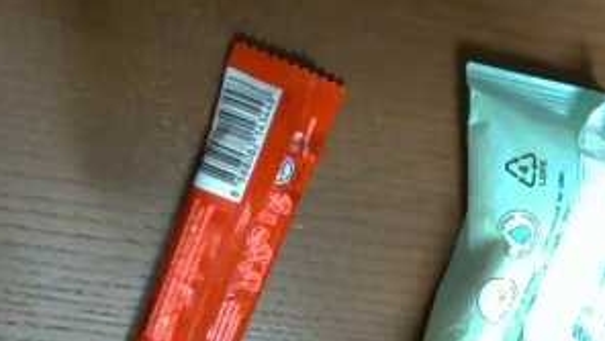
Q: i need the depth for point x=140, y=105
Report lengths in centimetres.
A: 18.0 centimetres or so.
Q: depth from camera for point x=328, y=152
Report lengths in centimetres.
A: I'd estimate 19.1 centimetres.
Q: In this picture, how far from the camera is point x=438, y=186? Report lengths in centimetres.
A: 19.9 centimetres or so.
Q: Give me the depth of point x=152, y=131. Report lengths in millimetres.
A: I'd estimate 182 millimetres.
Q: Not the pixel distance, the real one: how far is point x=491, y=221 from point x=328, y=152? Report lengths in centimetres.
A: It comes to 5.0 centimetres.
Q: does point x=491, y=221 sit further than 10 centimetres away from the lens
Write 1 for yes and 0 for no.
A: 1
